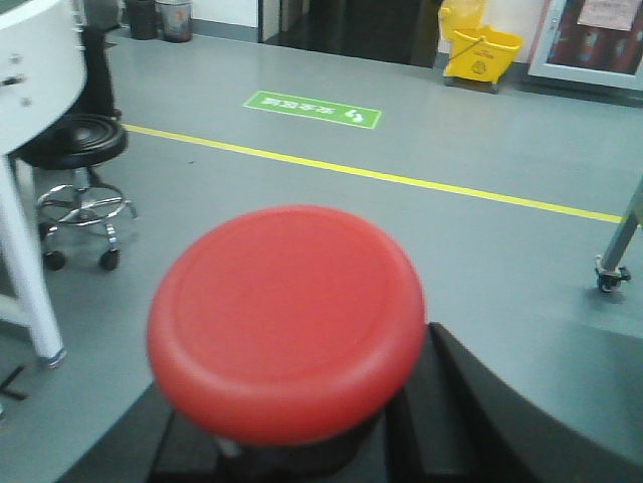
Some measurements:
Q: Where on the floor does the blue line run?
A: The line is yellow, and it crosses the floor behind the red object.
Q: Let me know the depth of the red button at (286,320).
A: 72 mm
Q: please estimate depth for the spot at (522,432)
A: 71 mm
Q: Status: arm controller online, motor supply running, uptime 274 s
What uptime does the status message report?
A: The reported uptime is 274 s.
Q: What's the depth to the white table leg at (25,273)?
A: 1198 mm
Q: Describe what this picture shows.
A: A large, blurry red disc on a dark base fills the foreground, with a grey floor behind it, a wheeled stool beside a white table on the left, and a yellow bucket-like container in the background.
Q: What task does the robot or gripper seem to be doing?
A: Possibly reaching for or pressing a red button
